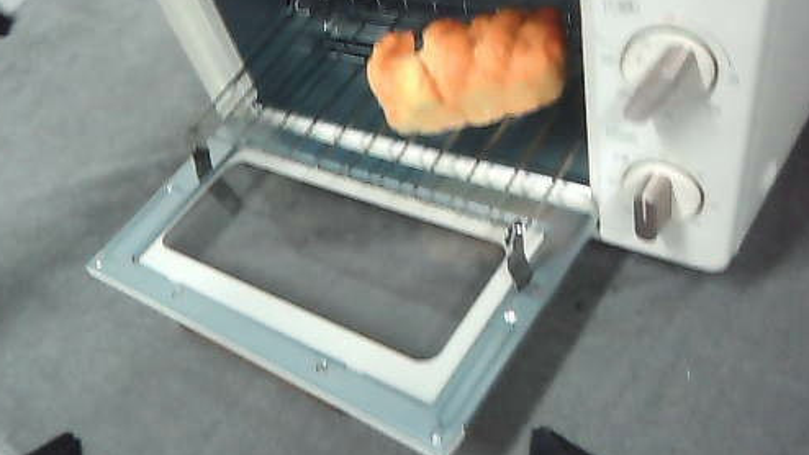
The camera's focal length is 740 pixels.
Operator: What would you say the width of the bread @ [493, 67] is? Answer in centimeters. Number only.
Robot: 5.7
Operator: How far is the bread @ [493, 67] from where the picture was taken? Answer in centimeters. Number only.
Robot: 38.9
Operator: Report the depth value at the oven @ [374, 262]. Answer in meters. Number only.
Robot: 0.489
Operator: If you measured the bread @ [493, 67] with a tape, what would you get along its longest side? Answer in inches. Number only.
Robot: 4.1
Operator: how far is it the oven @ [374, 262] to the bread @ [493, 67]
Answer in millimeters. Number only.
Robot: 151
